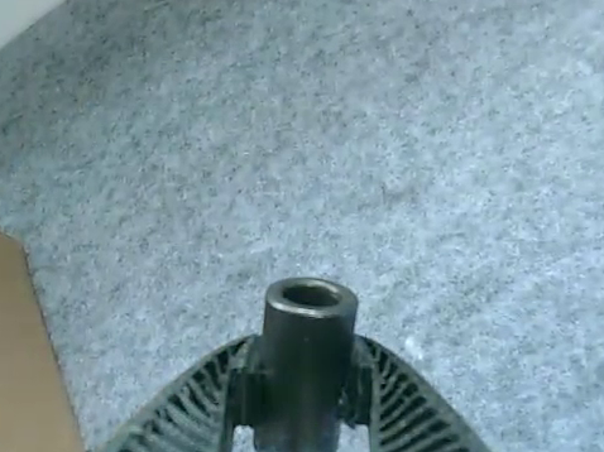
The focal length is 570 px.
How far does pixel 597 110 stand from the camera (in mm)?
202

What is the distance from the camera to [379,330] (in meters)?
0.20

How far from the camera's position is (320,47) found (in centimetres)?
26.9

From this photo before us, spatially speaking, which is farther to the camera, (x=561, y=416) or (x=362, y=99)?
(x=362, y=99)

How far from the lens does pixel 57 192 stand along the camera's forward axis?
0.31 m

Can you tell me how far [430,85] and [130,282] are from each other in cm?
15.7

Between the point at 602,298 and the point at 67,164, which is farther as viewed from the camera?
the point at 67,164

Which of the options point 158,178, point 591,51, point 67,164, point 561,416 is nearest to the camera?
point 561,416

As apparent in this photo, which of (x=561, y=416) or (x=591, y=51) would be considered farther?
(x=591, y=51)

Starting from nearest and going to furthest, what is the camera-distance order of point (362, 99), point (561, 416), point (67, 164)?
point (561, 416), point (362, 99), point (67, 164)

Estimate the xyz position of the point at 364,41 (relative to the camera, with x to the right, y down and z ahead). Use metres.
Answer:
(0.028, -0.084, 0.260)

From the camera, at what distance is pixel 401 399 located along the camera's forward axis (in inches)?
3.87

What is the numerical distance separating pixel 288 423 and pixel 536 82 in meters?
0.17

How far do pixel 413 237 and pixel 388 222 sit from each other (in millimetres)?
12

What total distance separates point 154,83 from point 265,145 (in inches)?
3.41

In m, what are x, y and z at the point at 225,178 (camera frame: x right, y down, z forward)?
(-0.035, -0.022, 0.262)

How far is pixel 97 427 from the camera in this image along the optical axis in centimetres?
23.8

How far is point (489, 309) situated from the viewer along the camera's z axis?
7.51 inches

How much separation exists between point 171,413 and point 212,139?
0.20m

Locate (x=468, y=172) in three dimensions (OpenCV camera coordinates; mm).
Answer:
(63, -20, 214)

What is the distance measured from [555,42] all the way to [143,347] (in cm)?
20.8

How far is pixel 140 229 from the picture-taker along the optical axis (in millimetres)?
272

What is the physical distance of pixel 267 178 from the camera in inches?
9.94
